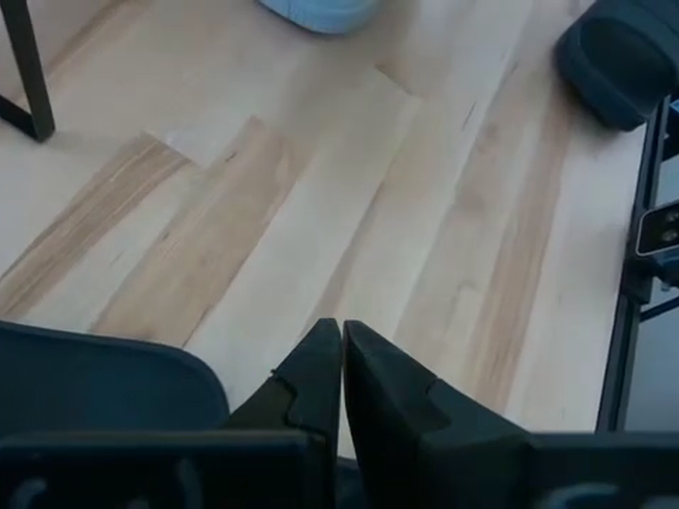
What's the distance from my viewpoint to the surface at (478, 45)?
380 mm

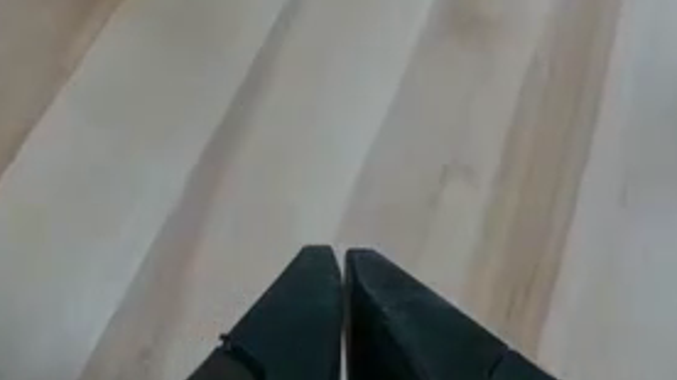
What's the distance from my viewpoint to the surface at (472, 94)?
286 mm

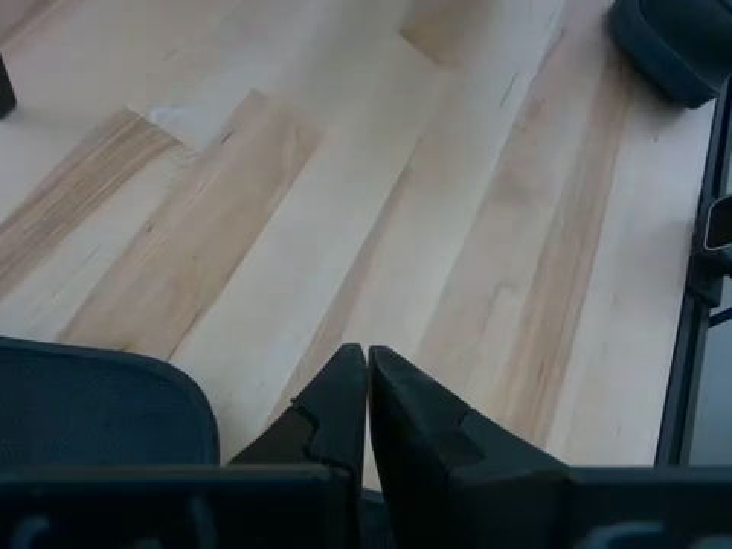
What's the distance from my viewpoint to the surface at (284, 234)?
229 mm

